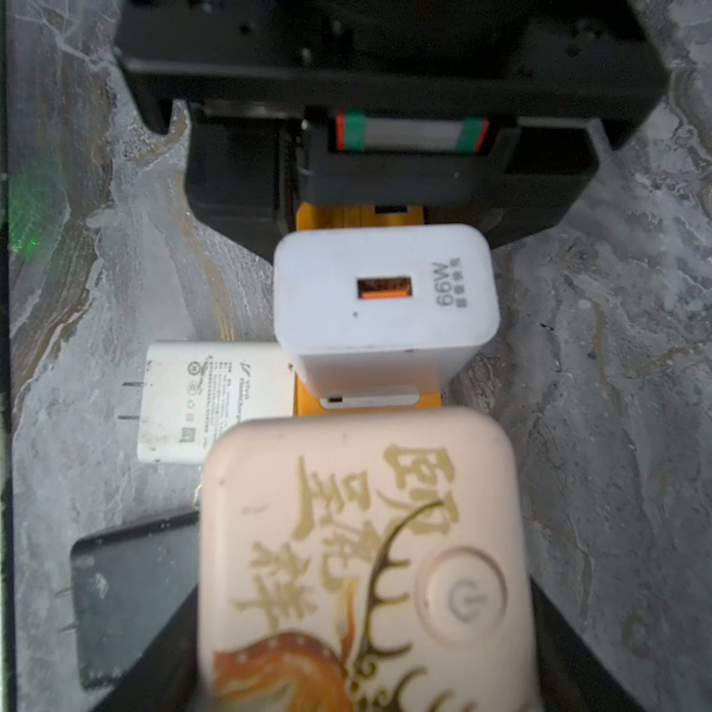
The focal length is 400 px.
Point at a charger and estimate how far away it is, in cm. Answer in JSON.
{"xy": [385, 298], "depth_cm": 7.8}
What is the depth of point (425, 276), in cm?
7.9
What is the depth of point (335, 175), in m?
0.09
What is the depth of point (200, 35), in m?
0.07
